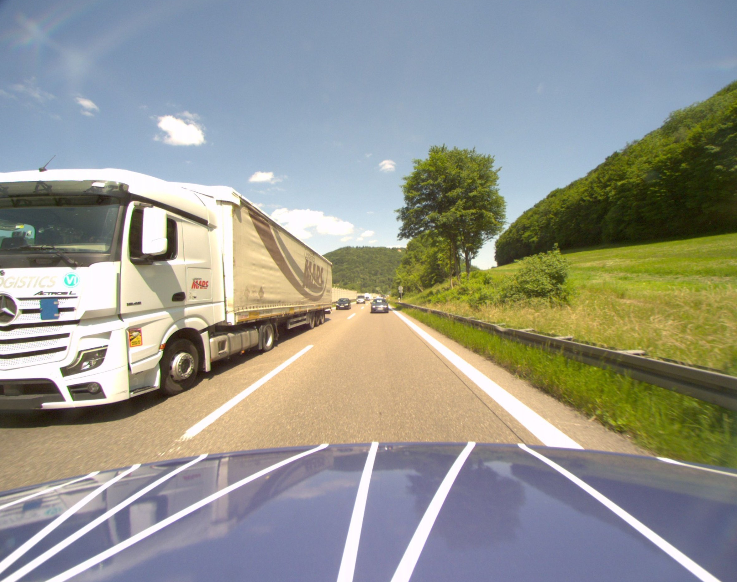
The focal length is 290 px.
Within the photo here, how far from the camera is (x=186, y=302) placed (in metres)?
5.02

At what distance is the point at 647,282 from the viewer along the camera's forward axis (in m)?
18.9

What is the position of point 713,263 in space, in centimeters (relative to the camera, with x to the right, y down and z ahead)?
(2366, -184, 1895)

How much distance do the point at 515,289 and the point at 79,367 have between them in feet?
52.0

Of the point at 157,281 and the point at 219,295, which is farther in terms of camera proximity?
the point at 219,295

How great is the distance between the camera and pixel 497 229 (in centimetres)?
2940

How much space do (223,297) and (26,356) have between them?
2989mm

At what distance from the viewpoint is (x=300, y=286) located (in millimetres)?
11976

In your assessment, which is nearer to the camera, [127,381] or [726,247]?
[127,381]

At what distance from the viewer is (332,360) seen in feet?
24.8

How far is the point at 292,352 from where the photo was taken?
889cm

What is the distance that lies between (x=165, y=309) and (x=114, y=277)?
87 centimetres

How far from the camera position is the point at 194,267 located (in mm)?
5324

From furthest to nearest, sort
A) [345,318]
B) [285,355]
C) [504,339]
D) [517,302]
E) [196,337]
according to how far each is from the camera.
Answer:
[345,318] → [517,302] → [285,355] → [504,339] → [196,337]

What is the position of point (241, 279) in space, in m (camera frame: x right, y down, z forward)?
(-3.02, -0.26, 6.93)

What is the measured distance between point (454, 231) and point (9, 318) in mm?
27849

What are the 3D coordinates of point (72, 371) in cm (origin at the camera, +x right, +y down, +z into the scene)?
(-366, 101, 361)

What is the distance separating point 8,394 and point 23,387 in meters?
0.18

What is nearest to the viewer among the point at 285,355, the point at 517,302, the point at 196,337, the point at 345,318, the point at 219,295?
the point at 196,337

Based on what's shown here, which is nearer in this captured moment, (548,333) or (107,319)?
(107,319)

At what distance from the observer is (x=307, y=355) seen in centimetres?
842

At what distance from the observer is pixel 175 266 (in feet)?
15.9

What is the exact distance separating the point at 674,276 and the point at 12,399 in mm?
29686
